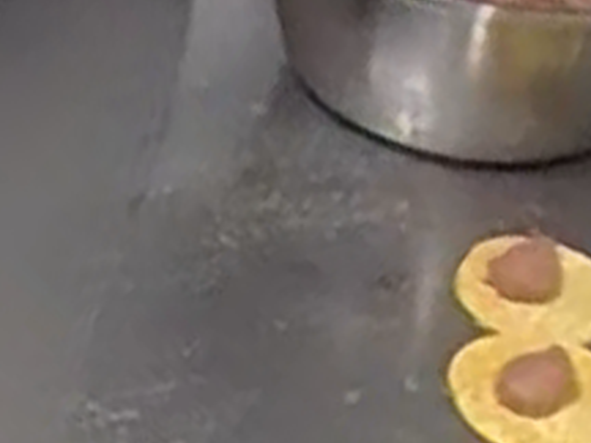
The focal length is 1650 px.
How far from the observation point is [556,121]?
0.93 m

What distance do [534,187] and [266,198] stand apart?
0.491 feet

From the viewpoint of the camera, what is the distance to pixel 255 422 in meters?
0.73

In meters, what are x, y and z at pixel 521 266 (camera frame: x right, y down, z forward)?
(0.113, 0.023, 0.819)

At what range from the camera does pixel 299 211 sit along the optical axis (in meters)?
0.87

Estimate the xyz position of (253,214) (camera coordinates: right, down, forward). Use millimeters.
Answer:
(-22, -4, 860)

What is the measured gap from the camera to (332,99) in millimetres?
943

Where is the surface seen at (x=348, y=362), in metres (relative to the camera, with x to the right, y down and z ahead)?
(0.025, 0.066, 0.768)

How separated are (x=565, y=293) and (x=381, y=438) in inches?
6.08

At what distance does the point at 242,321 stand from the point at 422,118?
6.69 inches

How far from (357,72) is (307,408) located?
25.5 centimetres

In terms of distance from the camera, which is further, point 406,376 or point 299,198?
point 299,198

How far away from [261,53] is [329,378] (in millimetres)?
275

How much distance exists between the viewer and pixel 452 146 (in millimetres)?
910

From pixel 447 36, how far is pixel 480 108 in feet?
0.16

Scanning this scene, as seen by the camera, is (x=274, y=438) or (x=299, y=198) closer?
(x=274, y=438)

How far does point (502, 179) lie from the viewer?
0.90 metres

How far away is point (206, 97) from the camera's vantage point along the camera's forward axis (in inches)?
37.46

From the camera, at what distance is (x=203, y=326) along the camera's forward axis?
2.603ft

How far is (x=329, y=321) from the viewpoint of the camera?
798 millimetres
